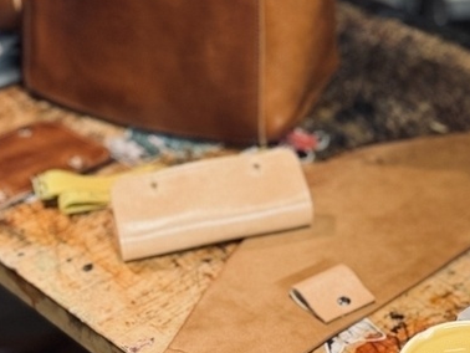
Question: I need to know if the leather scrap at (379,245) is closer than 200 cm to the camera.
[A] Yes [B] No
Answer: [A]

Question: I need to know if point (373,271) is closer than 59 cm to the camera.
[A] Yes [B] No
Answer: [B]

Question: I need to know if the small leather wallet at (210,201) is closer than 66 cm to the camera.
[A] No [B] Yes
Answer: [A]

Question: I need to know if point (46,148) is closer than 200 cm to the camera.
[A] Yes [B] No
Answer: [A]

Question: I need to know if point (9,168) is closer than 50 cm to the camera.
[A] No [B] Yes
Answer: [A]

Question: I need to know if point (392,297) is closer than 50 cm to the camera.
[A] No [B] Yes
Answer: [A]

